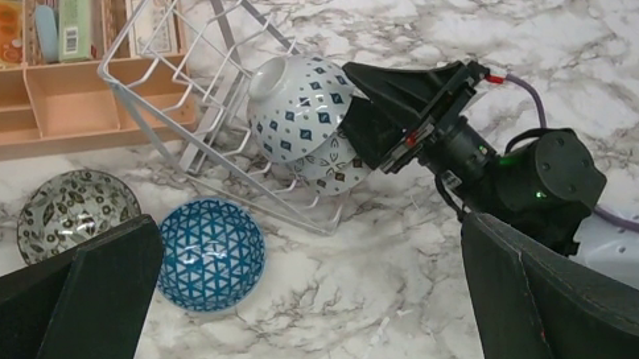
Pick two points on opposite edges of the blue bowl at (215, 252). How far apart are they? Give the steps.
Physical span ≈ 11.5 cm
Opposite edges: (211, 198), (211, 310)
Apparent span = 310 - 198 = 112 px
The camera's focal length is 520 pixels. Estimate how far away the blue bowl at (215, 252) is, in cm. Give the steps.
Distance from the camera = focal length * physical span / apparent span = 520 * 11.5 / 112 = 53.4 cm
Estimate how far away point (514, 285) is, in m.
0.11
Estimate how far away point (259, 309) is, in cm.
57.2
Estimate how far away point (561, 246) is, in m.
0.42
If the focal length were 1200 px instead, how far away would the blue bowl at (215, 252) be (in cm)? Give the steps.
Distance from the camera = focal length * physical span / apparent span = 1200 * 11.5 / 112 = 123.2 cm
